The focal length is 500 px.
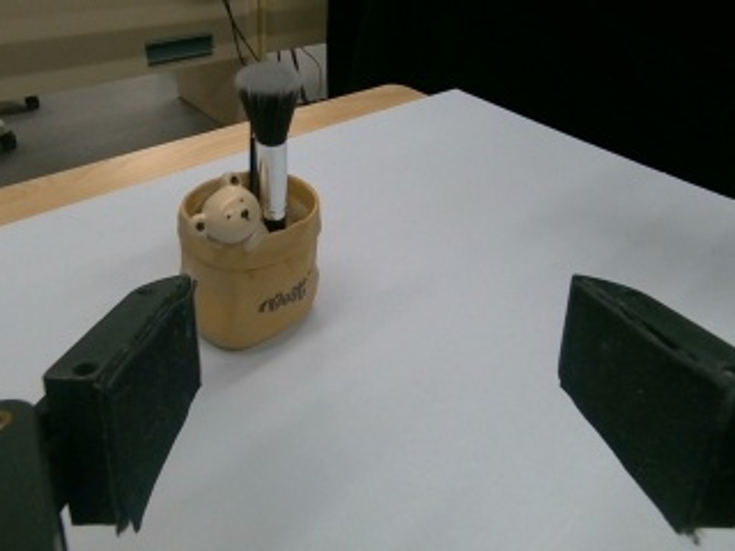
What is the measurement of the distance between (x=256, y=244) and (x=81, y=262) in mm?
164

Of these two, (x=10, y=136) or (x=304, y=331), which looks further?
(x=10, y=136)

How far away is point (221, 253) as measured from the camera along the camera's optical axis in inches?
9.59

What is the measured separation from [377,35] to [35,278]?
53.27 inches

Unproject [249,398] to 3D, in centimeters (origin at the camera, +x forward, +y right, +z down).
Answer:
(26.4, -6.4, 6.6)

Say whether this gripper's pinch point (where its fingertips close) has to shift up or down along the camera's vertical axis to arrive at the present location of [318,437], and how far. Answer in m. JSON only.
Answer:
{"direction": "down", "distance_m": 0.075}

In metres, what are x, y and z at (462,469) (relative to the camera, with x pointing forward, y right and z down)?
(0.249, 0.046, 0.095)

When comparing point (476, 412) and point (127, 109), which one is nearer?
point (476, 412)

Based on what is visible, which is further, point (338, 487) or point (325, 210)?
point (325, 210)

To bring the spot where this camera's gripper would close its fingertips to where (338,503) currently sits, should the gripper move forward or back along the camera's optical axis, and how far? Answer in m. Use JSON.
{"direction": "forward", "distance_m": 0.113}

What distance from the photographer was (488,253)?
1.287 ft

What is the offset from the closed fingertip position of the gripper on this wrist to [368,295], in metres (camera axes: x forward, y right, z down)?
(0.225, 0.000, 0.006)

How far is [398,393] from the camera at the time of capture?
0.916 ft

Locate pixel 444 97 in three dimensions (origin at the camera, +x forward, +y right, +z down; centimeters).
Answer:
(64.6, 9.7, -22.7)

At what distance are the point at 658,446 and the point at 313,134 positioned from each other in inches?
19.13

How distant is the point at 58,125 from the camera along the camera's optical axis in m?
1.769

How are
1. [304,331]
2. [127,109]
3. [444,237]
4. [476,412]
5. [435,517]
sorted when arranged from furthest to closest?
[127,109]
[444,237]
[304,331]
[476,412]
[435,517]

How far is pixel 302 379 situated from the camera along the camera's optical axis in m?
0.278

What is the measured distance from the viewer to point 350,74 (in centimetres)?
151.6

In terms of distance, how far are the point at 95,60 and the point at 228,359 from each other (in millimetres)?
1353

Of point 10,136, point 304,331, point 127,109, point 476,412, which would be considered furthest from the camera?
point 127,109

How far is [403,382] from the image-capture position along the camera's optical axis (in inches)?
11.23

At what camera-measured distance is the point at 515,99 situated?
1310mm

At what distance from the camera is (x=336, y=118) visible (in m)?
0.601

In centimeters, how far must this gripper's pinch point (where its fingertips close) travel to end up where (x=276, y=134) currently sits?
12.4

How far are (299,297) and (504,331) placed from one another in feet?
0.441

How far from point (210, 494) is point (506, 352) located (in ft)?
0.620
